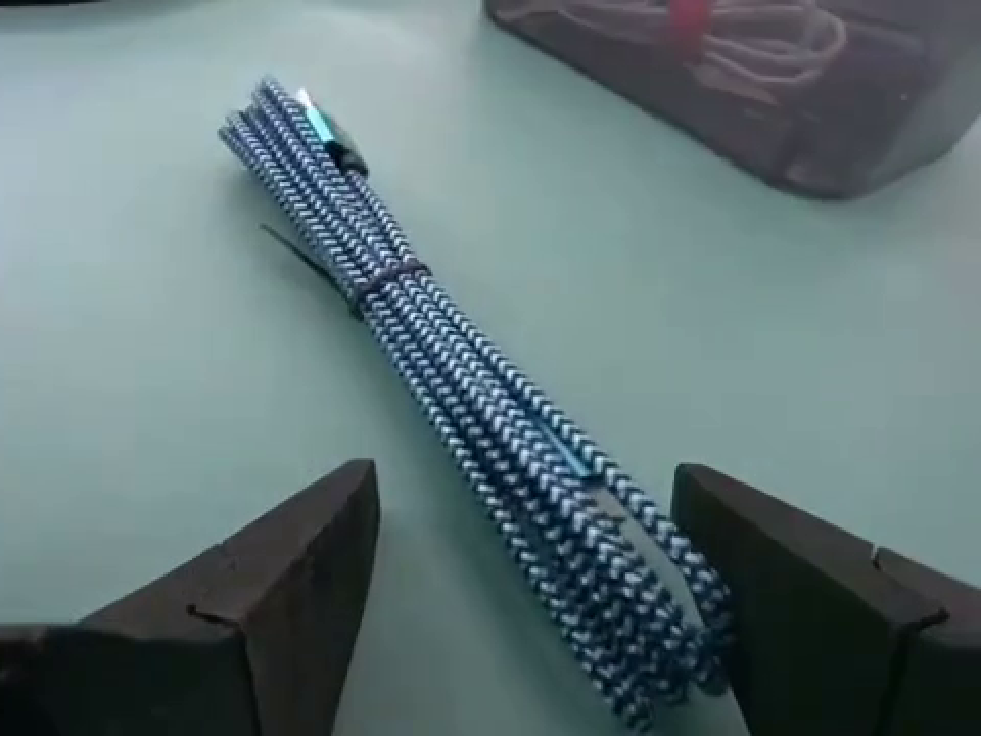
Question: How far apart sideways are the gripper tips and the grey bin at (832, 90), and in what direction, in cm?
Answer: right 9.5 centimetres

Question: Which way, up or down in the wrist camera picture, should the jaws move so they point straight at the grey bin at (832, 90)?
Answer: up

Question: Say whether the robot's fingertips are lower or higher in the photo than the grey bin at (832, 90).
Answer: lower

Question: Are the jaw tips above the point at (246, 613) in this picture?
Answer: yes

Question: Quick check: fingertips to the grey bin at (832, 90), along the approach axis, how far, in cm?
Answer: 11.1 centimetres

